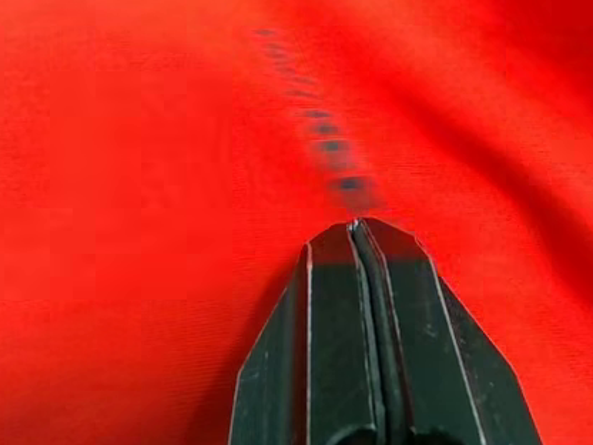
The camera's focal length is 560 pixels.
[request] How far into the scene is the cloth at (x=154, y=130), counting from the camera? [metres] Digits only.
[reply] 0.107
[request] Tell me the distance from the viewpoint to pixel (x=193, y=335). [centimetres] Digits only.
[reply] 9.1
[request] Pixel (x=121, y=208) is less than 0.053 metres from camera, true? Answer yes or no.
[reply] no
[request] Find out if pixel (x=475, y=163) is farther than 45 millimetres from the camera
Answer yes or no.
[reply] yes
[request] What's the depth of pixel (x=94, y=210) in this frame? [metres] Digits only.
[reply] 0.100
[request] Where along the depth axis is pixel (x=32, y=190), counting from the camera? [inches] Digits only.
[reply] 4.0
